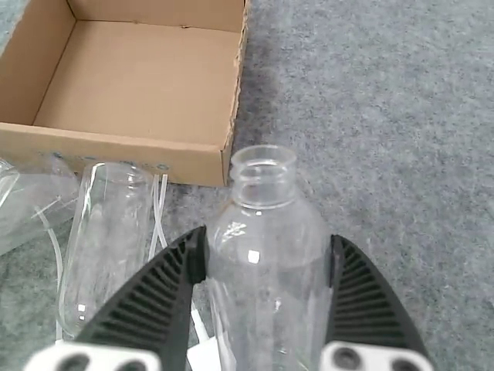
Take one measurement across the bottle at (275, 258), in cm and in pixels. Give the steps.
Actual size: about 4.3 cm
Endpoints: (208, 258), (328, 258)
Apparent size = 328 - 208 = 120 px
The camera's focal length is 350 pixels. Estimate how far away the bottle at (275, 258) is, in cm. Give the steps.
Depth = focal length * actual size / apparent size = 350 * 4.3 / 120 = 12.5 cm
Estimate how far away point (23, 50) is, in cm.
24.0
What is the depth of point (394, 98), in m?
0.283
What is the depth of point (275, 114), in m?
0.276
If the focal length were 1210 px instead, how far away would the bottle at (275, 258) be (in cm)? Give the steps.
Depth = focal length * actual size / apparent size = 1210 * 4.3 / 120 = 43.4 cm
